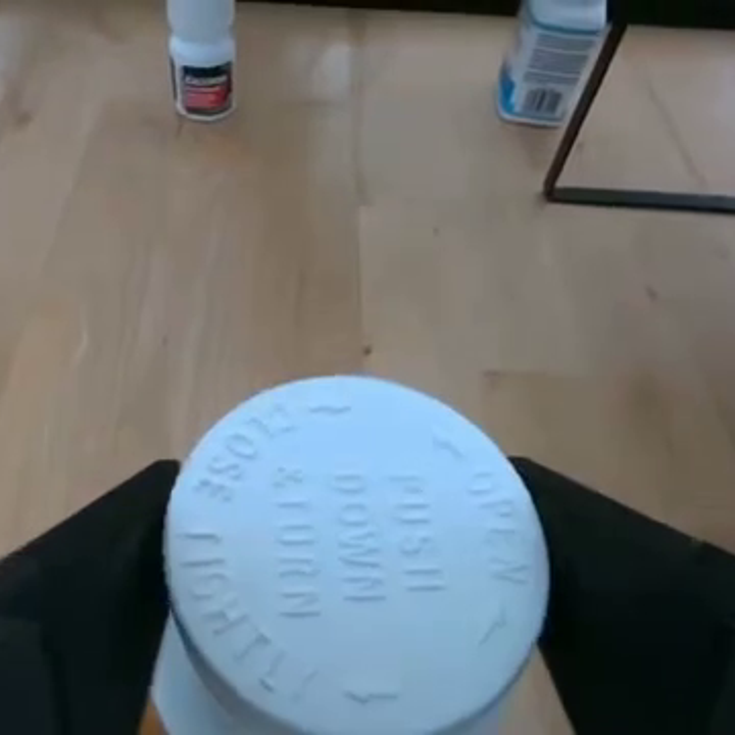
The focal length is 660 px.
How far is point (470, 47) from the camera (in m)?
0.420
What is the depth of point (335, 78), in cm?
39.2
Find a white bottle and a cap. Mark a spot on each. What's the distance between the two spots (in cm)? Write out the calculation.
White bottle: at (203, 50), depth ≈ 32.9 cm
Cap: at (358, 572), depth ≈ 8.2 cm
Difference in the image plane ≈ 19.1 cm
Depth difference = 32.9 - 8.2 = 24.7 cm
Total distance = √(difference in the image plane² + depth difference²) = √(19.1² + 24.7²) = 31.2 cm
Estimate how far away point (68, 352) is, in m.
0.264
